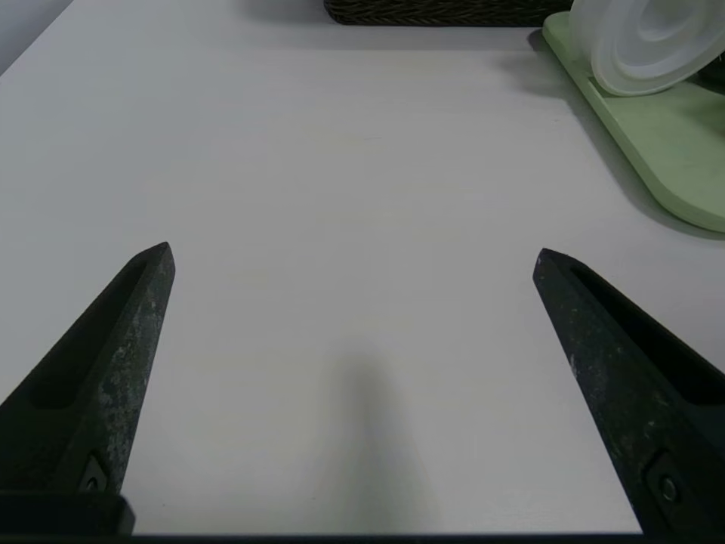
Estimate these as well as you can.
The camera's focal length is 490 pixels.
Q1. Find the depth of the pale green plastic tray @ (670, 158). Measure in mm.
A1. 302 mm, roughly.

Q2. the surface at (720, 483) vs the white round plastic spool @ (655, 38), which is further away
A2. My answer is the white round plastic spool @ (655, 38).

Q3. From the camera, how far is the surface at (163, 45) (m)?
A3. 0.387 m from the camera.

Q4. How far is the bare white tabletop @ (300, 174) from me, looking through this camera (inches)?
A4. That's 10.9 in.

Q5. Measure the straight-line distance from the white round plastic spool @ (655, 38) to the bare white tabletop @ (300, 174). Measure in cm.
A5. 25.1 cm

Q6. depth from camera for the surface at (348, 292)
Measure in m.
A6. It's 0.219 m away.

